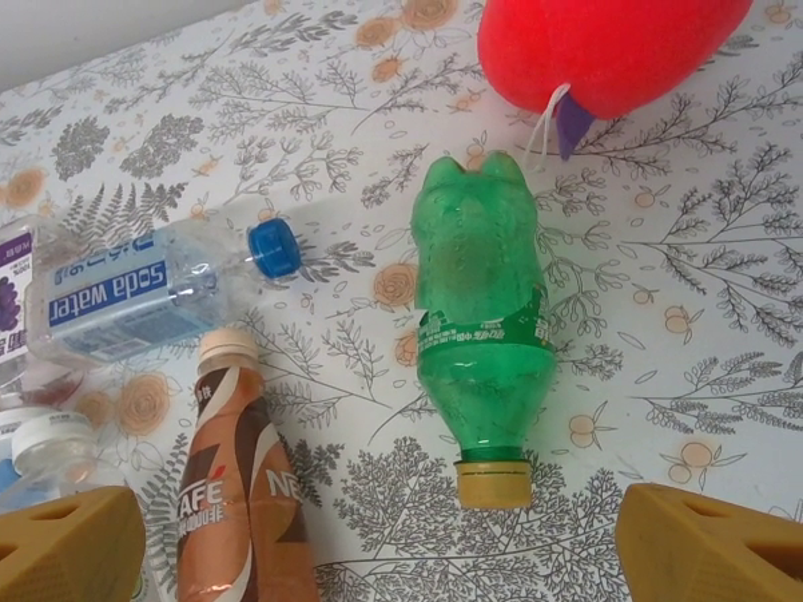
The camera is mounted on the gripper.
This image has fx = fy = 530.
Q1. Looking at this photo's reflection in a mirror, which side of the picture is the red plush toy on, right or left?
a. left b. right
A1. a

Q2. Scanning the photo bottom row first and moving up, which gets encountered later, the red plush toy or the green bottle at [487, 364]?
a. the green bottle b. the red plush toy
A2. b

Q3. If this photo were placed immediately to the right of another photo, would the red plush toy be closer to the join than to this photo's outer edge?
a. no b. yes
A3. a

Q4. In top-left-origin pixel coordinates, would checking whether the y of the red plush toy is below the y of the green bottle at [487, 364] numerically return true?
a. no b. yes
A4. b

